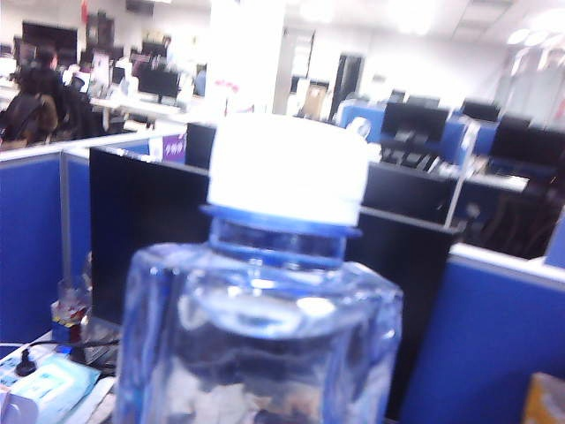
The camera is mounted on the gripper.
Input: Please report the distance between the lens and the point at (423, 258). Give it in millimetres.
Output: 606 millimeters
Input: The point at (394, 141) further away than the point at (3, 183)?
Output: yes
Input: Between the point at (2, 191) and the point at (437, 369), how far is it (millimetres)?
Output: 906 millimeters
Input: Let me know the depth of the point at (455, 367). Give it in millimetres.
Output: 759 millimeters
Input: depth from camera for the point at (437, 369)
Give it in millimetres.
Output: 770 millimeters
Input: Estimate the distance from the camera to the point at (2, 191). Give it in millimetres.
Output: 780 millimeters
